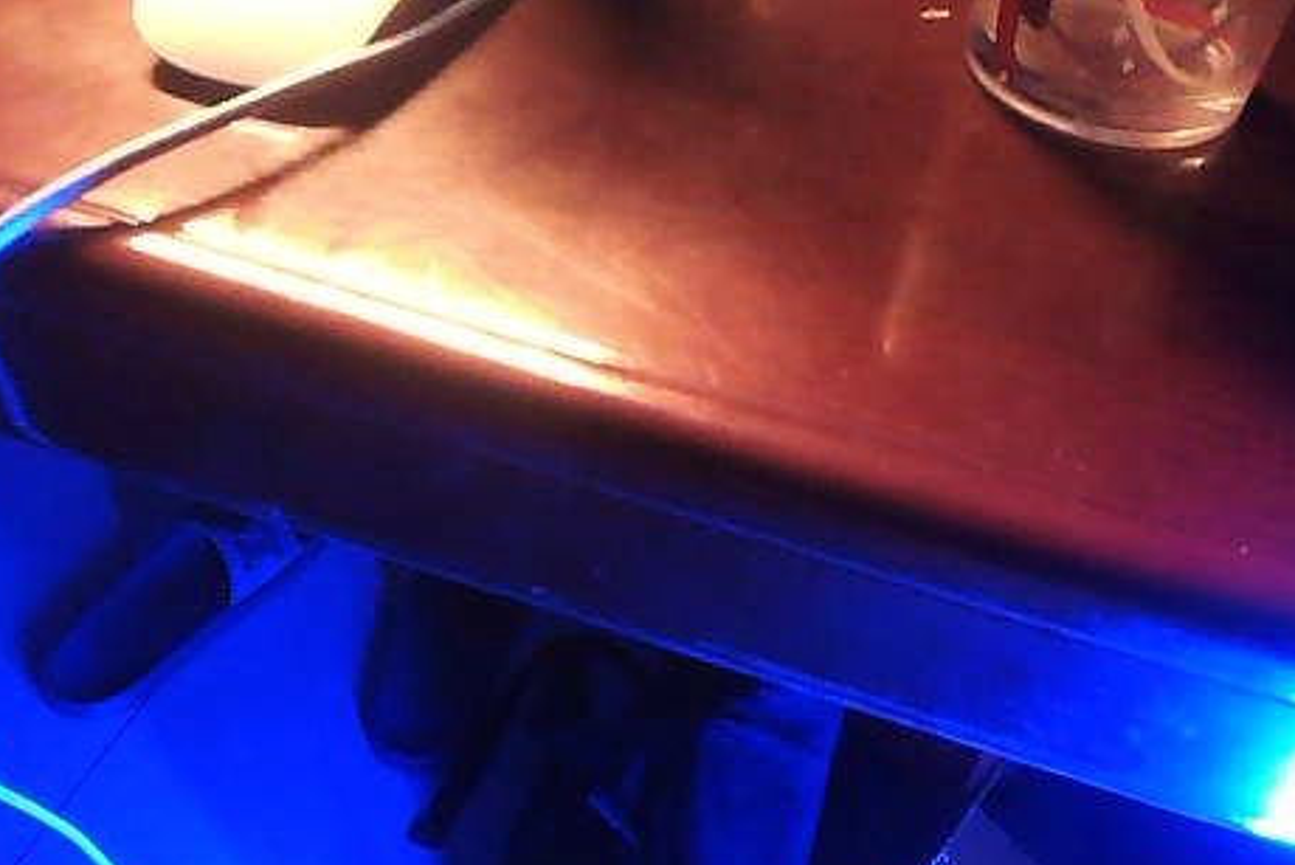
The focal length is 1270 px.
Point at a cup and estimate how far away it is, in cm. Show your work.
Pixel: (1124, 21)
Endpoints: (972, 28), (1282, 28)
Span in the image = 1282 - 972 = 310 px
Real span ≈ 7.2 cm
Distance from the camera = focal length · real span / span in the image = 1270 · 7.2 / 310 = 29.5 cm
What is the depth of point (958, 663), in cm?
25.1
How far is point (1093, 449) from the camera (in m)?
0.246
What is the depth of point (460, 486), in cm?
26.1
